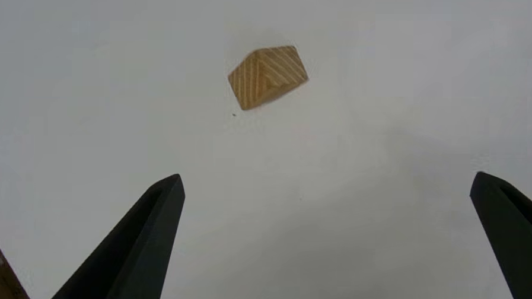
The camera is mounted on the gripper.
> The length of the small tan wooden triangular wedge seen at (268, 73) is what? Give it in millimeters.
I'd guess 47 mm.
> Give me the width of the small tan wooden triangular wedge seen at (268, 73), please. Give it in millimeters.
Just about 30 mm.
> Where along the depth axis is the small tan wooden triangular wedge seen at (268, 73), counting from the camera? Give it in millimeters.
226 mm from the camera.
